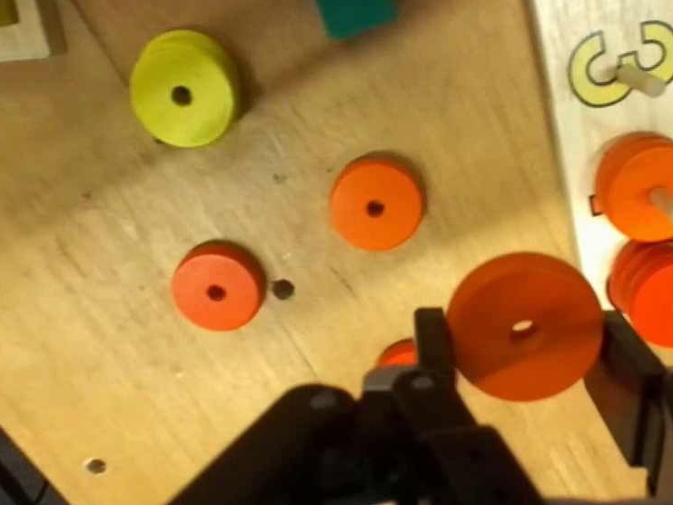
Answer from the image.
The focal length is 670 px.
The yellow disc is roughly 3.7 centimeters across.
The estimated depth of the wooden board at pixel <613, 12> from the camera is 23.4 centimeters.
